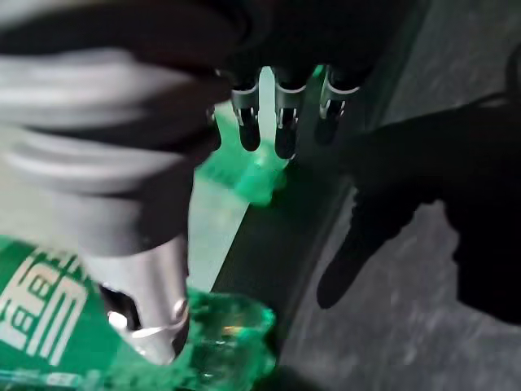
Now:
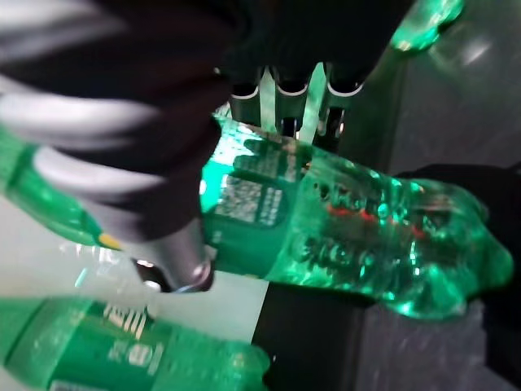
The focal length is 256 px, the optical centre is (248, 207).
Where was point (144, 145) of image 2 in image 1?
on the gripper
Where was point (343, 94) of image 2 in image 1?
on the gripper
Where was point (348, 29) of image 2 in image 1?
on the gripper
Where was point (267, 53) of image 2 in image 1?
on the gripper
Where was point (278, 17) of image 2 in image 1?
on the gripper
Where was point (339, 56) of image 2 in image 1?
on the gripper
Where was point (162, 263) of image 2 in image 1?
on the gripper
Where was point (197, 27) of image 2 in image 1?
on the gripper
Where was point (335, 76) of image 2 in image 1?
on the gripper
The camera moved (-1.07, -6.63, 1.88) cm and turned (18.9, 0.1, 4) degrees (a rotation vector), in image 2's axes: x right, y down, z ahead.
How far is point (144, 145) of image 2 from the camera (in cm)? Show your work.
In image 1: it moves with the camera, so can't triangulate
Depth by eye ≈ 5.0 cm
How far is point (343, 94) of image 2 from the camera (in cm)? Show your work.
In image 1: it moves with the camera, so can't triangulate
Depth by eye ≈ 12.3 cm
